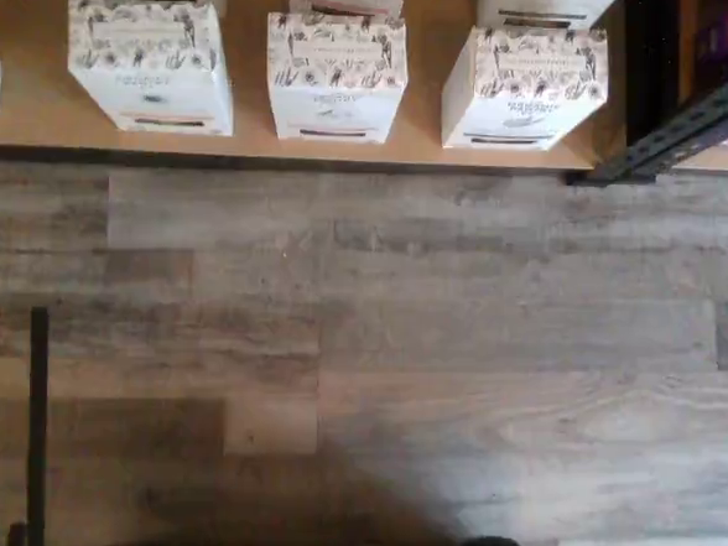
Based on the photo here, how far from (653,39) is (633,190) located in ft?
0.607

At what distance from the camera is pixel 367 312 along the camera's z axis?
885 millimetres

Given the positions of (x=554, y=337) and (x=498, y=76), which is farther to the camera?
(x=554, y=337)

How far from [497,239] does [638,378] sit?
0.782ft

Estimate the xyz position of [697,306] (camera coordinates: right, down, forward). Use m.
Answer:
(0.408, 0.041, 0.917)

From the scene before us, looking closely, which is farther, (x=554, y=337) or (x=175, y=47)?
(x=554, y=337)

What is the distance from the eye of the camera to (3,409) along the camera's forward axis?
0.847 meters

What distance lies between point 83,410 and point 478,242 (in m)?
0.500

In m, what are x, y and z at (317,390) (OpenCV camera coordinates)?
(-0.054, 0.138, 0.871)

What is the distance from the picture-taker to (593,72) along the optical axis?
0.663 metres

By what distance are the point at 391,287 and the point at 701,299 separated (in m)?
0.381

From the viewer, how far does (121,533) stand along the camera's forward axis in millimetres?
841

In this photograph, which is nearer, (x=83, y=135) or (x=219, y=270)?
(x=83, y=135)

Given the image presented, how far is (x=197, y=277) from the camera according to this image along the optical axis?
876 mm

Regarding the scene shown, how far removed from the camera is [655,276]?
0.917m

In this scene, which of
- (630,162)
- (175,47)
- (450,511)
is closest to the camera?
(175,47)

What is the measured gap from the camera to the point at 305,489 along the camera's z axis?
33.77 inches

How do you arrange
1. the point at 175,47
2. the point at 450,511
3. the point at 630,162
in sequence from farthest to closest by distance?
the point at 450,511 > the point at 630,162 > the point at 175,47

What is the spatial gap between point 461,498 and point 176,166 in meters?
0.513

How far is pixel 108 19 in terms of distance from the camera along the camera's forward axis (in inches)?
25.36

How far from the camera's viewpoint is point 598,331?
90.5cm

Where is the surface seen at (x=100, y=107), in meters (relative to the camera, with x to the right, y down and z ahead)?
(-0.257, -0.162, 0.737)

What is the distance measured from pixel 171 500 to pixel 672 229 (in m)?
0.679
